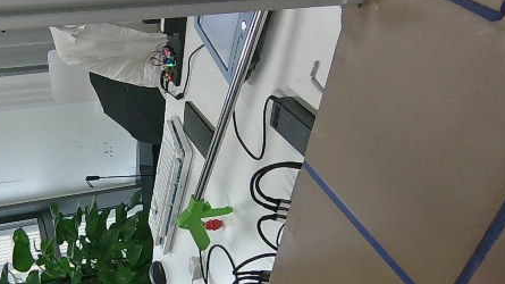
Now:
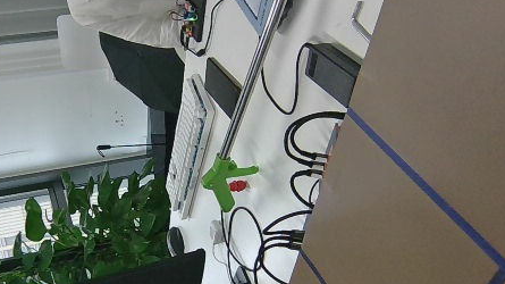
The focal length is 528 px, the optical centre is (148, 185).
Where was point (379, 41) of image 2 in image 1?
[327, 104]
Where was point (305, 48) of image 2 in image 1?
[270, 100]
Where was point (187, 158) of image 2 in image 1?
[167, 196]
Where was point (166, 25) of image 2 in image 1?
[149, 66]
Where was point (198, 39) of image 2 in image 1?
[176, 83]
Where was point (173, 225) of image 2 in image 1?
[155, 259]
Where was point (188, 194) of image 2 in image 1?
[169, 230]
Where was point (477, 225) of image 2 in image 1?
[412, 276]
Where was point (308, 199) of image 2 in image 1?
[274, 241]
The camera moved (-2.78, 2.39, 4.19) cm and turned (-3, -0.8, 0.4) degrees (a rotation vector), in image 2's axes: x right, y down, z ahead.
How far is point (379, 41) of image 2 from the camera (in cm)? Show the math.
In image 1: (327, 104)
Lens distortion: small
Corrected for the turn = (327, 104) rotated by (3, 0.8, -0.4) degrees = (336, 74)
Shift in x = 336 − 379 = -43 px
Pixels from centre = 336 − 148 = 188 px
Depth = (focal length × move right − pixels from centre × move ahead) ÷ shift = (528 × (-2.78) − 188 × 4.19) ÷ (-43) = (-1467.84 − 787.72) ÷ (-43) = -2255.56 ÷ (-43) = 52.5 cm
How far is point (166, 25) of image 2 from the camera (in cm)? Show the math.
In image 1: (149, 66)
Lens distortion: small
Corrected for the turn = (149, 66) rotated by (3, 0.8, -0.4) degrees = (155, 37)
Shift in y = 37 − 25 = 12 px
Pixels from centre = 37 − 185 = -148 px
Depth = (focal length × move down − pixels from centre × move ahead) ÷ shift = (528 × 2.39 − (-148) × 4.19) ÷ 12 = (1261.92 − (-620.12)) ÷ 12 = 1882.04 ÷ 12 = 156.8 cm
